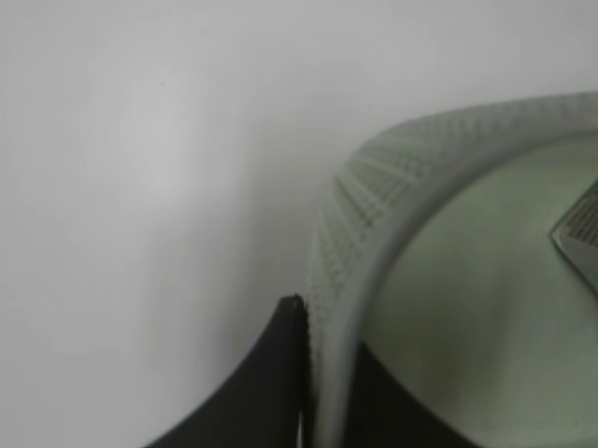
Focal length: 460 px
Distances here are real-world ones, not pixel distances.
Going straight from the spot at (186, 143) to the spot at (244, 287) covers 8 centimeters.
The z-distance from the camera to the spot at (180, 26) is 22 centimeters.
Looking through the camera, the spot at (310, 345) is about 11 centimeters away.
